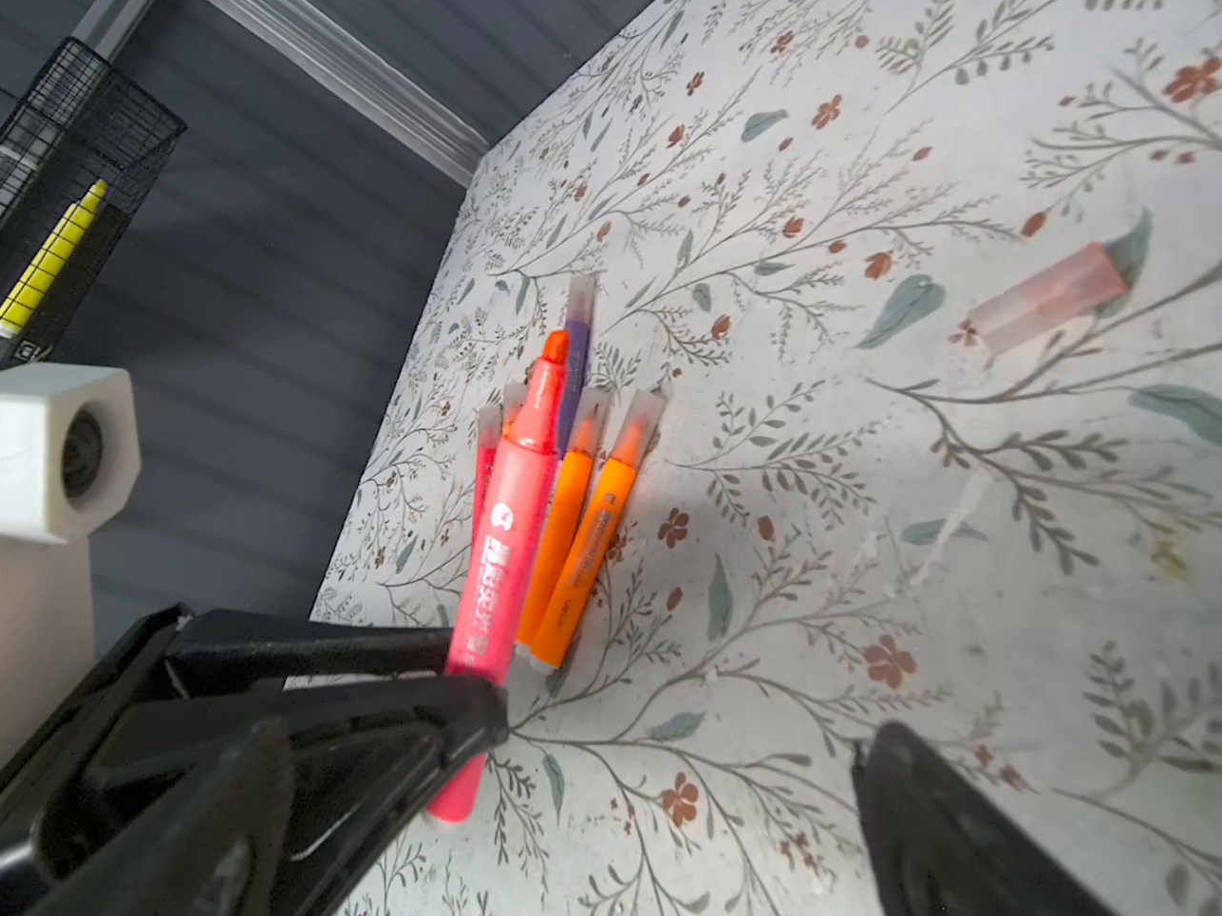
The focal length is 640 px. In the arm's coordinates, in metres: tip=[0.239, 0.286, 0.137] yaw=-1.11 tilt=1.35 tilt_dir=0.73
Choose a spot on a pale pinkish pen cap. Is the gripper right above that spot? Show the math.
Pale pinkish pen cap: pixel (1080, 283)
Where the gripper would land: (974, 874)
Error right in the picture ≈ 0.086 m
Error up in the picture ≈ 0.115 m
Picture right, in the arm's axes = (cos(yaw), sin(yaw)) = (cos(-1.11), sin(-1.11)) = (0.445, -0.896)
Picture up, in the arm's axes = (-sin(yaw), cos(yaw)) = (0.896, 0.445)
Move = error right × picture right + error up × picture up = 0.086 × (0.445, -0.896) + 0.115 × (0.896, 0.445) = (0.141, -0.026) m
Target = tip + move = (0.239, 0.286) + (0.141, -0.026) = (0.380, 0.260) m
Distance to move = √(0.141² + (-0.026)²) = 0.143 m
Lined up (within 0.02 m)? 0.143 ≥ 0.02, so no
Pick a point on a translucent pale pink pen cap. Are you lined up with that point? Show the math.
Translucent pale pink pen cap: pixel (649, 405)
Where the gripper would land: (974, 874)
Error right in the picture ≈ -0.080 m
Error up in the picture ≈ 0.193 m
Picture right, in the arm's axes = (cos(yaw), sin(yaw)) = (cos(-1.11), sin(-1.11)) = (0.445, -0.896)
Picture up, in the arm's axes = (-sin(yaw), cos(yaw)) = (0.896, 0.445)
Move = error right × picture right + error up × picture up = -0.080 × (0.445, -0.896) + 0.193 × (0.896, 0.445) = (0.137, 0.158) m
Target = tip + move = (0.239, 0.286) + (0.137, 0.158) = (0.376, 0.444) m
Distance to move = √(0.137² + 0.158²) = 0.209 m
Lined up (within 0.02 m)? 0.209 ≥ 0.02, so no
